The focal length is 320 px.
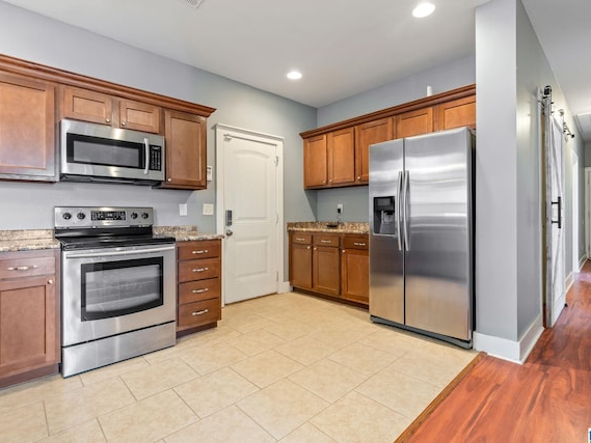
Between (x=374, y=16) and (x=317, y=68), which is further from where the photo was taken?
(x=317, y=68)

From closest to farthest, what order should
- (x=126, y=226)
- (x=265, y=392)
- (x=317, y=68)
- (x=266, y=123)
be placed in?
1. (x=265, y=392)
2. (x=126, y=226)
3. (x=317, y=68)
4. (x=266, y=123)

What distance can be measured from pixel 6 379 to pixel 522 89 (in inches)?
170

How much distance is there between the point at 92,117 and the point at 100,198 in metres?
0.72

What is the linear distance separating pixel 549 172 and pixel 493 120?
1167 mm

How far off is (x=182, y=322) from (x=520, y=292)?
9.27 feet

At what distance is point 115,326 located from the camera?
243 cm

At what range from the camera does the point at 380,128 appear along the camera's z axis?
3.92 m

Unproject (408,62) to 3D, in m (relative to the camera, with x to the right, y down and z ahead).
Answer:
(1.26, -1.77, 3.58)

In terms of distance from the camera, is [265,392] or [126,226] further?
[126,226]

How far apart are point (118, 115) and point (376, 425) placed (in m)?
3.04

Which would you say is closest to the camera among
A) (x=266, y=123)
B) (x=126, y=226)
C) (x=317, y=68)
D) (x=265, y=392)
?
(x=265, y=392)

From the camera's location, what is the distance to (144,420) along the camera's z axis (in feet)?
5.75

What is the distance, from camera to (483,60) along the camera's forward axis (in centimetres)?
260

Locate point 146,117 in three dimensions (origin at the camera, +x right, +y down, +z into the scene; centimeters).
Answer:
(-138, -96, 298)

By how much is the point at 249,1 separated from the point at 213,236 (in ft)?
6.58

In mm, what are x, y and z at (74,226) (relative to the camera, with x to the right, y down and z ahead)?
(-1905, 45, 2766)

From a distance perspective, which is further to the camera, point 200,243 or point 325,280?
point 325,280

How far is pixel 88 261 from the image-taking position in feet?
7.58

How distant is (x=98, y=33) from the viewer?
117 inches

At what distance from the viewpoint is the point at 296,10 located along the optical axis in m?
2.68

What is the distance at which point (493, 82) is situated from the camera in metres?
2.54

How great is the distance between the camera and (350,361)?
2442 millimetres
